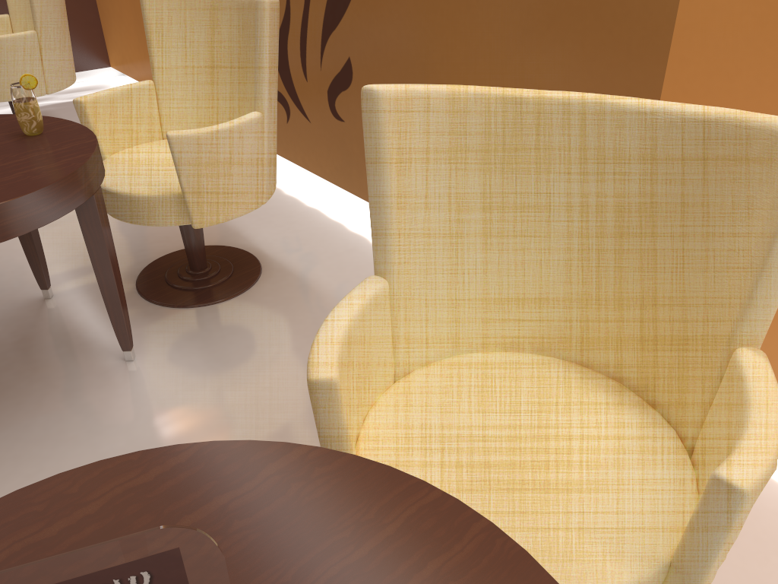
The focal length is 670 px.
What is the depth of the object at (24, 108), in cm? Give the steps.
Edge pixels: (23, 74), (31, 136)
True span ≈ 18.2 cm
Span in pixels = √((31 - 23)² + (136 - 74)²) = 63 px
Distance from the camera = focal length · true span / span in pixels = 670 · 18.2 / 63 = 193.6 cm
